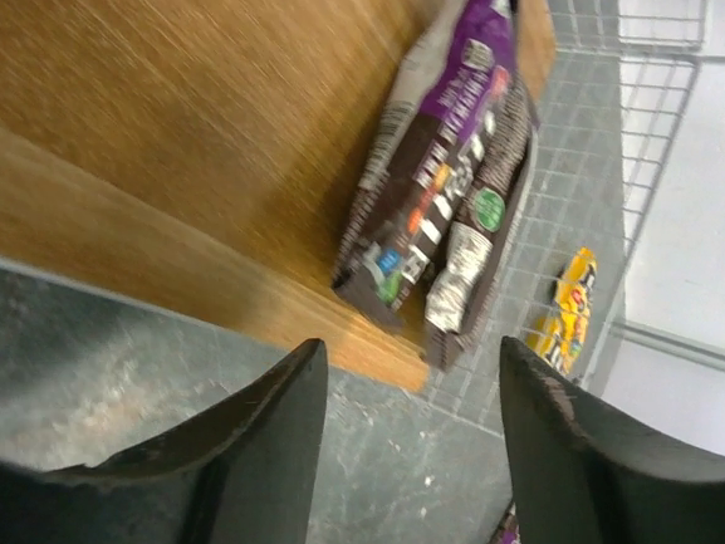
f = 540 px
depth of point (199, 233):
5.3in
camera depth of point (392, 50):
6.7in
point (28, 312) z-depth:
4.8in
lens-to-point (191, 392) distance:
6.4in
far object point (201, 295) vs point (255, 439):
point (201, 295)
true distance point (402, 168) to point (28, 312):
3.8in
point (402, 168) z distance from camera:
6.1in
